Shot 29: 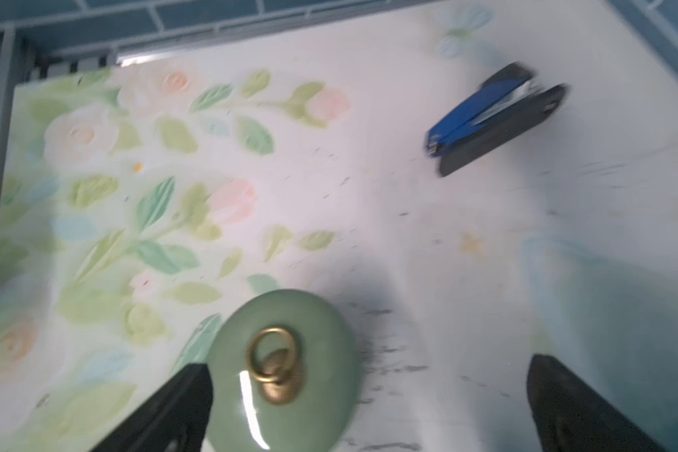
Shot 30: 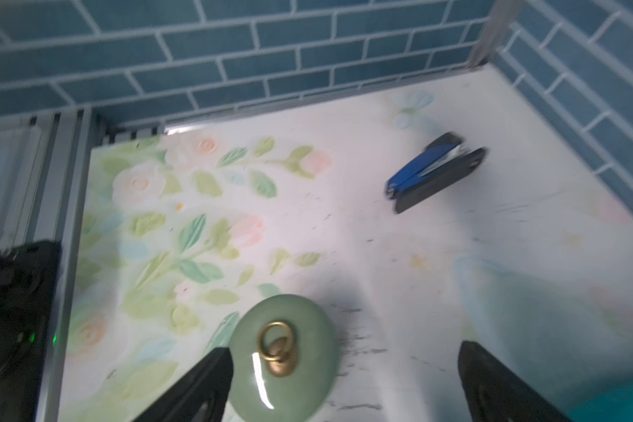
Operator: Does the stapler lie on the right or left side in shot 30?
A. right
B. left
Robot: A.
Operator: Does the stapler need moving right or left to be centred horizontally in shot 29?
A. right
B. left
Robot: B.
